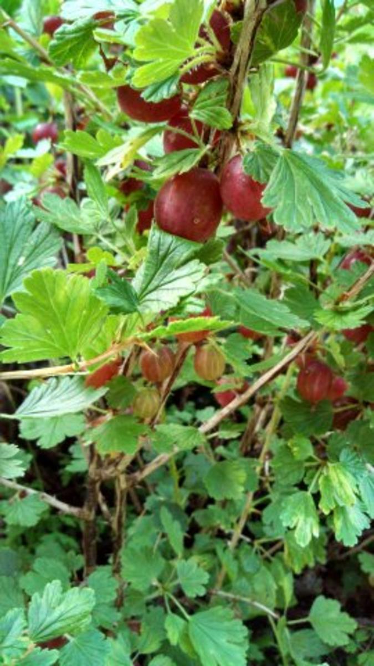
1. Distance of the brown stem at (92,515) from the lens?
0.466 meters
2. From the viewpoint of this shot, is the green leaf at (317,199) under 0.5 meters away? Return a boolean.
True
